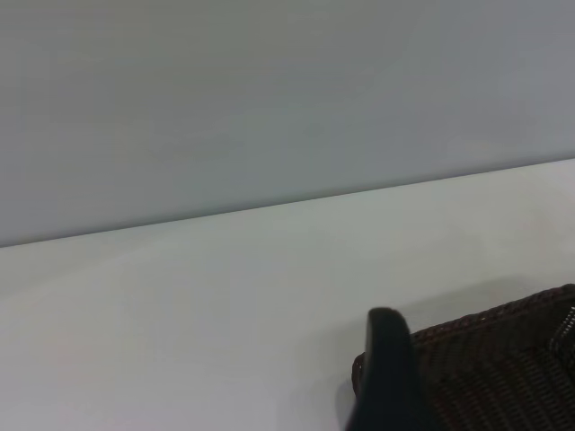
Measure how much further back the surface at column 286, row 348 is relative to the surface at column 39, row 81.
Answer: 4.2in
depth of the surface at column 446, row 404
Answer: 24.3in
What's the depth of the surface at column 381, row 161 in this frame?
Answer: 31.7in
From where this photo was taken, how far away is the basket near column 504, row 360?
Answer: 25.5in
